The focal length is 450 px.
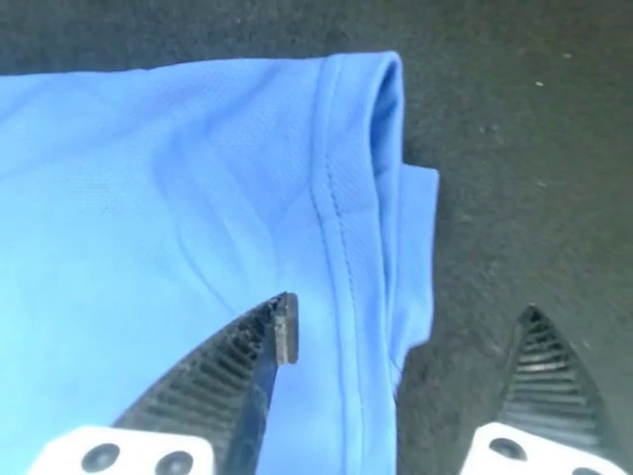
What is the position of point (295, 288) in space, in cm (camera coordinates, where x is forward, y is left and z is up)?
(14.2, 0.5, -1.9)

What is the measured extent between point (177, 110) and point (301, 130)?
0.041 m

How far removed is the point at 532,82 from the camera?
15.6 centimetres

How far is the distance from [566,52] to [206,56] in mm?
126

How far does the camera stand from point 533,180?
0.519ft

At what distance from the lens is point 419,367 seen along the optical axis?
0.166 meters

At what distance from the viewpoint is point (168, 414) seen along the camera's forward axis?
8.2 cm

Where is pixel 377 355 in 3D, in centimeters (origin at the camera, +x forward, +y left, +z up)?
(15.1, -2.2, -4.2)

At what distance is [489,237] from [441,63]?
63 millimetres

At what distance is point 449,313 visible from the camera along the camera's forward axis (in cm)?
16.3

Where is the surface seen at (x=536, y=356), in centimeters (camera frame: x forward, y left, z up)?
(9.8, -4.9, -2.8)

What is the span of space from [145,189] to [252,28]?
7.0 cm

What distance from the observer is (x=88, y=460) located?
0.235 ft

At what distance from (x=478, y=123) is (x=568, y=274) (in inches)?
2.42

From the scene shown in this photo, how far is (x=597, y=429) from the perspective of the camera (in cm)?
8.1

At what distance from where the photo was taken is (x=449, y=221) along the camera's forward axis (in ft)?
0.528

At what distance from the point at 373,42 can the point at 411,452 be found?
0.494 feet

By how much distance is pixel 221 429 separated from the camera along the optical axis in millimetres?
81
